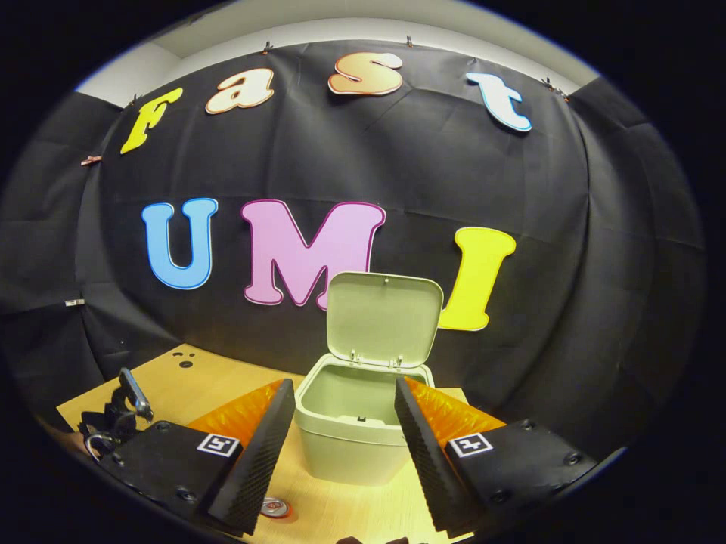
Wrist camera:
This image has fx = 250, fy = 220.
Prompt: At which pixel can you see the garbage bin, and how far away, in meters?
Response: 355,431, 0.24 m

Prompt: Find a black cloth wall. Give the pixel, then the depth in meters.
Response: 389,173, 0.50 m

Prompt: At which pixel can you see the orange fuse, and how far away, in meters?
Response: I can't spot any orange fuse.

